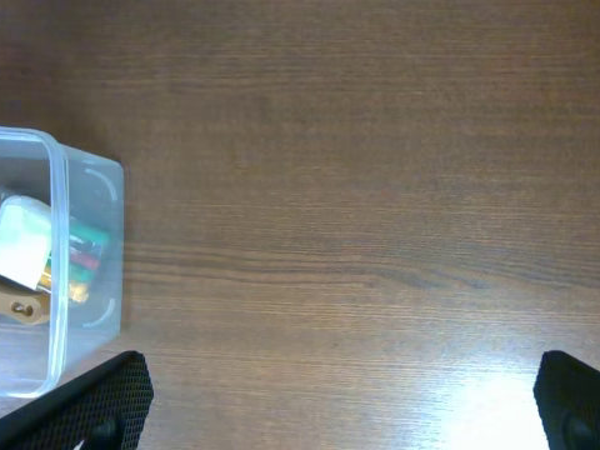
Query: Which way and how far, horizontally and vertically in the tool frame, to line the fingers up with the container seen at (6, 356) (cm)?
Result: 31.6 cm left; 20.3 cm down
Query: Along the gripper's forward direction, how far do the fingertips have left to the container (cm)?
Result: 22.1 cm
